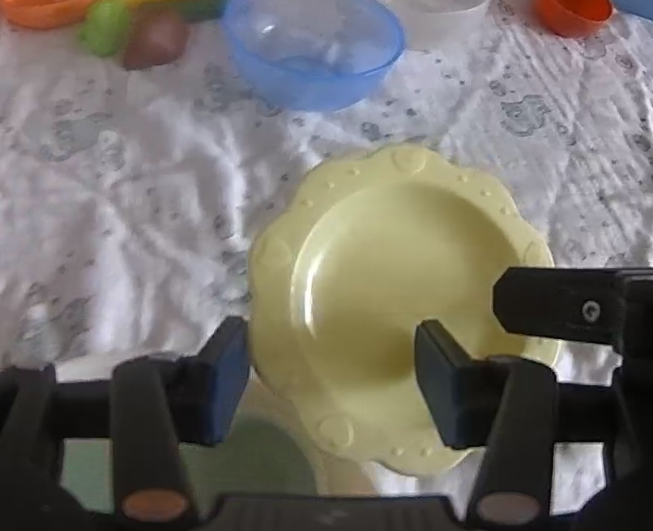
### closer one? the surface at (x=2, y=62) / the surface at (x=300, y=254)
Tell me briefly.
The surface at (x=300, y=254) is the nearer one.

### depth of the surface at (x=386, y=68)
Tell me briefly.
I'd say 0.310 metres.

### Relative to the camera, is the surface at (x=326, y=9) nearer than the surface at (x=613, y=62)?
yes

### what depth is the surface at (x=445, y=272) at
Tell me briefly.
I'd estimate 0.179 metres.

